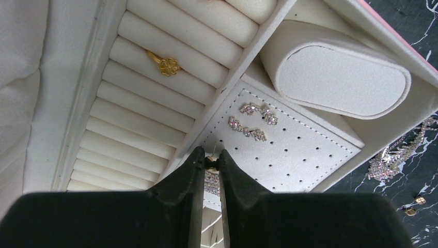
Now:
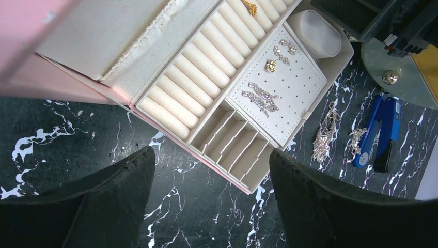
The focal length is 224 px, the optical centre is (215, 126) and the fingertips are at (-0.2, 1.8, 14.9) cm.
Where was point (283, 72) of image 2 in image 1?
[256, 148]
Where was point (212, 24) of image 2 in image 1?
[97, 121]
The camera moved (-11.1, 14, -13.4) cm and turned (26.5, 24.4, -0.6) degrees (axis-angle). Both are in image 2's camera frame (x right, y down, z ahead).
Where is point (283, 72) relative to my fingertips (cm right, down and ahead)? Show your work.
In image 1: (256, 148)
Lens distortion: small
Without the rotation = (256, 148) rotated by (-26.5, -24.4, 0.6) degrees = (155, 270)
Shift in y = 270 − 72 = 198 px
Pixels from centre = 270 − 126 = 144 px
Depth = (focal length × move down − pixels from centre × move ahead) / shift = (224 × 14 − 144 × (-13.4)) / 198 = (3136 − (-1929.6)) / 198 = 5065.6 / 198 = 25.6 cm
Right of the camera = (x − centre x) × depth / focal length = (283 − 215) × 25.6 / 224 = 7.8 cm
Down from the camera = (y − centre y) × depth / focal length = (72 − 126) × 25.6 / 224 = -6.2 cm
Offset = (right, down, depth) − fingertips = (7.8, -6.2, 25.6) − (-0.2, 1.8, 14.9) = (8.0, -8.0, 10.7) cm
Would the fingertips close on that exact spot? no
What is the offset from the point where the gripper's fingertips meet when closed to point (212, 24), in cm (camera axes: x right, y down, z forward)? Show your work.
In image 1: (97, 121)
Lens distortion: small
Without the rotation = (97, 121) rotated by (-26.5, -24.4, 0.6) degrees = (-109, 256)
Shift in x = -109 − 212 = -321 px
Pixels from centre = -109 − 215 = -324 px
Depth = (focal length × move right − pixels from centre × move ahead) / shift = (224 × (-11.1) − (-324) × (-13.4)) / (-321) = (-2486.4 − 4341.6) / (-321) = -6828 / (-321) = 21.3 cm
Right of the camera = (x − centre x) × depth / focal length = (212 − 215) × 21.3 / 224 = -0.3 cm
Down from the camera = (y − centre y) × depth / focal length = (24 − 126) × 21.3 / 224 = -9.7 cm
Offset = (right, down, depth) − fingertips = (-0.3, -9.7, 21.3) − (-0.2, 1.8, 14.9) = (-0.1, -11.5, 6.4) cm
Would the fingertips close on that exact spot? no
